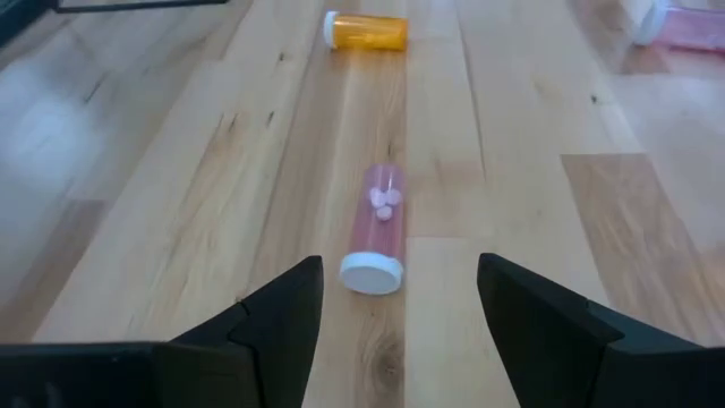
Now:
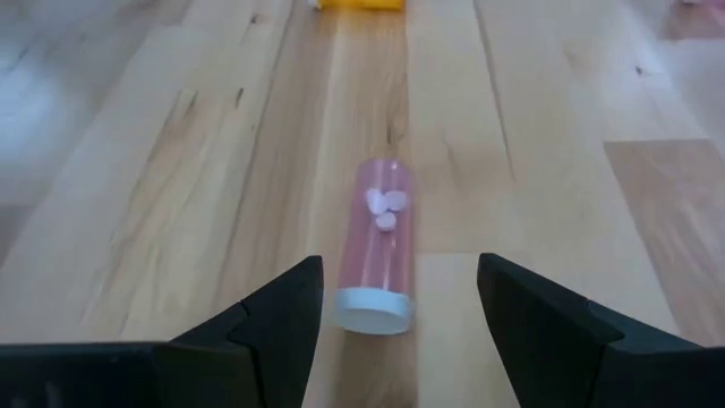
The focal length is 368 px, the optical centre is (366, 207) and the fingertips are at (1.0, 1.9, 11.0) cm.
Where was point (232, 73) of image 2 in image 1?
[264, 99]
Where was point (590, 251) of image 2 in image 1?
[544, 237]
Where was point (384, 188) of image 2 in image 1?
[383, 188]
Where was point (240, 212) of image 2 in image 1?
[271, 207]
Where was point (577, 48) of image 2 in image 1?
[546, 80]
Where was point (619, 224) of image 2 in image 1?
[567, 218]
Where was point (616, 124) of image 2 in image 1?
[572, 141]
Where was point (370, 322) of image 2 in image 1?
[370, 284]
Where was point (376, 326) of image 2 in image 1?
[374, 287]
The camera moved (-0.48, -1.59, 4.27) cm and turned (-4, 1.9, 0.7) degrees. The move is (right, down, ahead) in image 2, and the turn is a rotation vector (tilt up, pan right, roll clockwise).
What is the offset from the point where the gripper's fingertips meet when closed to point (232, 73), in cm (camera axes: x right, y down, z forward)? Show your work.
Same point in image 1: (264, 99)
Lens distortion: small
Without the rotation = (264, 99) rotated by (4, -1.9, -0.7) degrees = (247, 71)
Shift in x = 247 - 232 = 15 px
Pixels from centre = 247 - 366 = -119 px
Depth = (focal length * move right - pixels from centre * move ahead) / shift = (368 * (-0.48) - (-119) * 4.27) / 15 = (-176.64 - (-508.13)) / 15 = 331.49 / 15 = 22.1 cm
Right of the camera = (x - centre x) * depth / focal length = (232 - 366) * 22.1 / 368 = -8.0 cm
Down from the camera = (y - centre y) * depth / focal length = (73 - 207) * 22.1 / 368 = -8.0 cm
From the fingertips = (right, down, depth) - fingertips = (-8.0, -8.0, 22.1) - (1.0, 1.9, 11.0) = (-9.0, -9.9, 11.1) cm
Between the fingers? no
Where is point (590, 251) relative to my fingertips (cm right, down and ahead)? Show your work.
Same point in image 1: (544, 237)
Lens distortion: small
Without the rotation = (544, 237) rotated by (4, -1.9, -0.7) degrees = (529, 209)
Shift in x = 529 - 590 = -61 px
Pixels from centre = 529 - 366 = 163 px
Depth = (focal length * move right - pixels from centre * move ahead) / shift = (368 * (-0.48) - 163 * 4.27) / (-61) = (-176.64 - 696.01) / (-61) = -872.65 / (-61) = 14.3 cm
Right of the camera = (x - centre x) * depth / focal length = (590 - 366) * 14.3 / 368 = 8.7 cm
Down from the camera = (y - centre y) * depth / focal length = (251 - 207) * 14.3 / 368 = 1.7 cm
From the fingertips = (right, down, depth) - fingertips = (8.7, 1.7, 14.3) - (1.0, 1.9, 11.0) = (7.7, -0.2, 3.3) cm
Between the fingers? no
